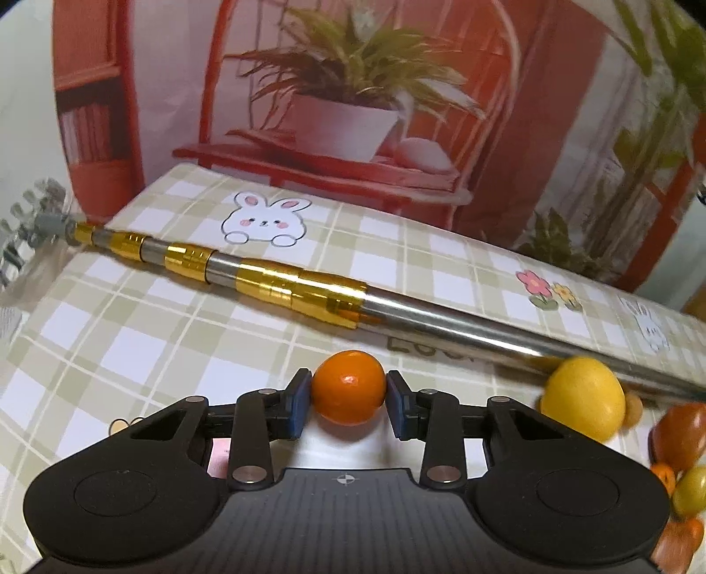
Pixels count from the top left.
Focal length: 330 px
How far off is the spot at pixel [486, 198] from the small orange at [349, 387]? 44.9 cm
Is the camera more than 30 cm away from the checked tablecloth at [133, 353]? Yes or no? No
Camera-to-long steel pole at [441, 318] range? 19.5 cm
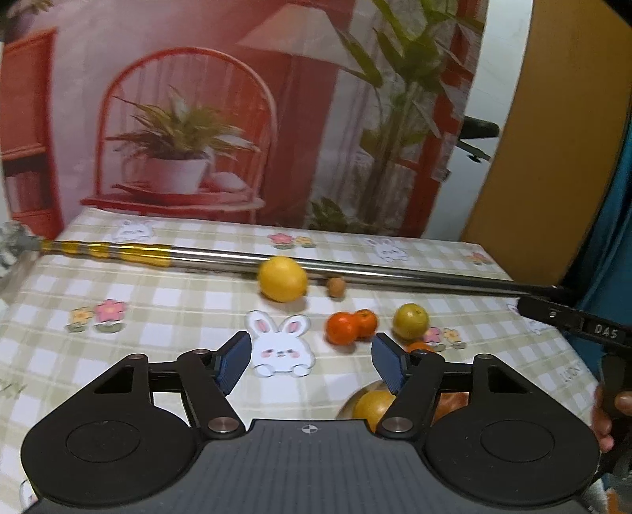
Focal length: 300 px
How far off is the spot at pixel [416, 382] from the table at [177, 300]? 31.5 cm
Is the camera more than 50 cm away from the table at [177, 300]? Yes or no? No
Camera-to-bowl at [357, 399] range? 24.4 cm
